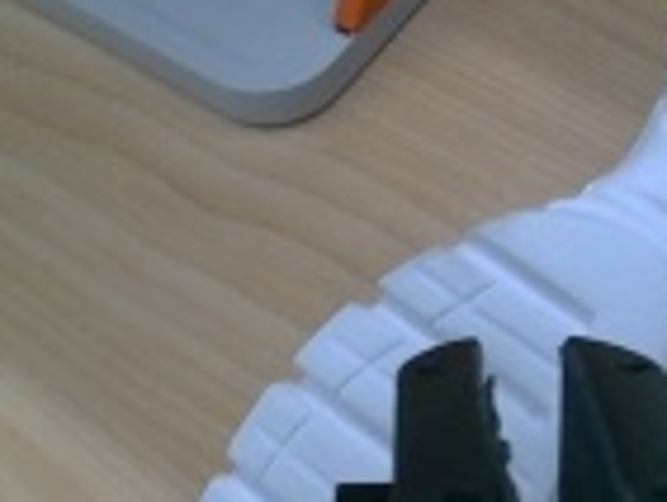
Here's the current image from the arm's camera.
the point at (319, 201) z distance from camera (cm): 26.3
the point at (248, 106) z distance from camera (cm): 27.0
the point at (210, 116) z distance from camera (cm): 27.9
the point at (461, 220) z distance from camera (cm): 25.7
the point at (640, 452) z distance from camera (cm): 8.2
